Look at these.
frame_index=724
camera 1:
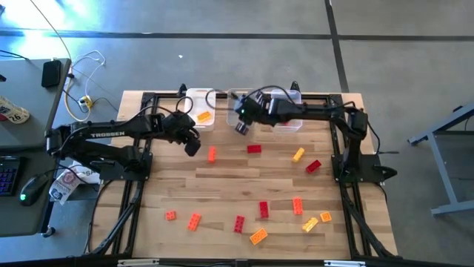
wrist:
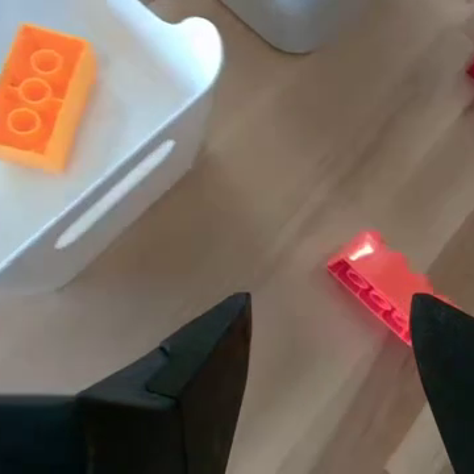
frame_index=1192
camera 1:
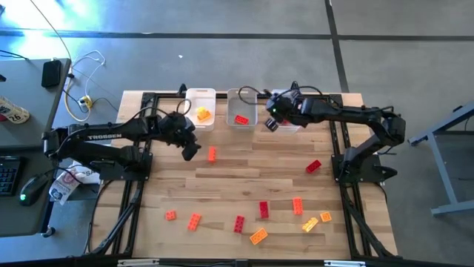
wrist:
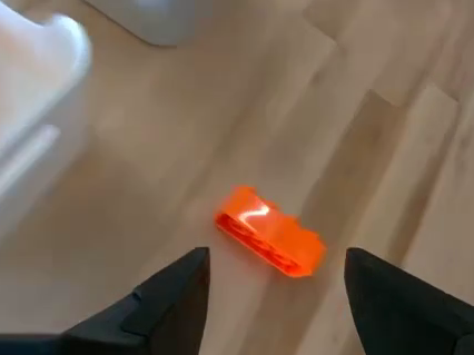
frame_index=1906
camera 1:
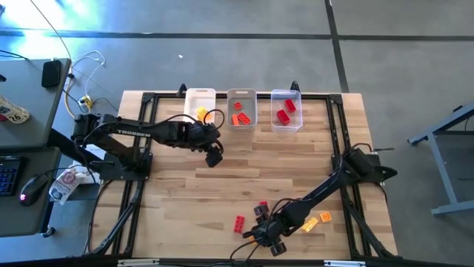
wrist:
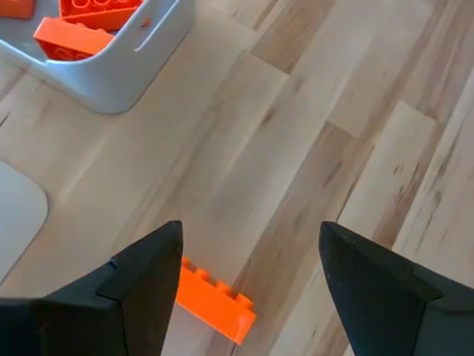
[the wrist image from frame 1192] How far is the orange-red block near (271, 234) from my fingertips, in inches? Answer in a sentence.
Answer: The orange-red block near (271, 234) is 3.9 inches away.
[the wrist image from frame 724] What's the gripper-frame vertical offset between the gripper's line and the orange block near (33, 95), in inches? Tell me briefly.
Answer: Target offset 2.0 inches up.
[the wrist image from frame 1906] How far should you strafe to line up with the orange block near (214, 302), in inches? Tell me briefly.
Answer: Roughly 0.7 inches to the left.
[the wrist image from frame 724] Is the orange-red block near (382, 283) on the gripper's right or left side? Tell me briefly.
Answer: Right, judging by the image.
